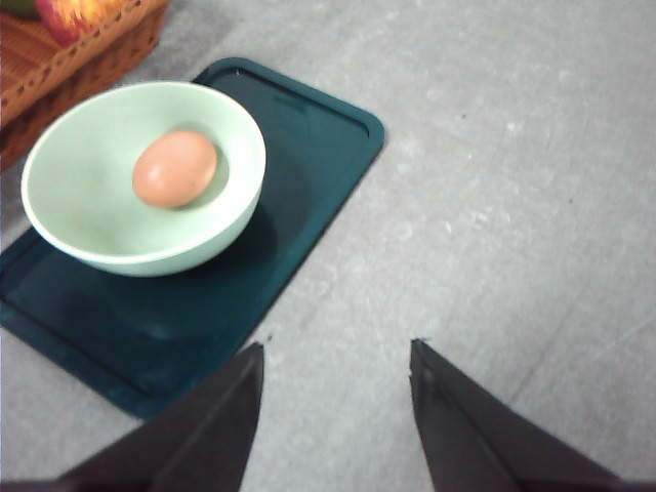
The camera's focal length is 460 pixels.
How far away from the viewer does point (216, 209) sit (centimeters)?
31.5 cm
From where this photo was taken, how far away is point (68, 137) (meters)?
0.285 m
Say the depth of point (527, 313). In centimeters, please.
29.7 cm
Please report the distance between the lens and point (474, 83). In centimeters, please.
40.4 cm
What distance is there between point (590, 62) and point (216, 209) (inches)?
14.2 in
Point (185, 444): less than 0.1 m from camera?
Yes
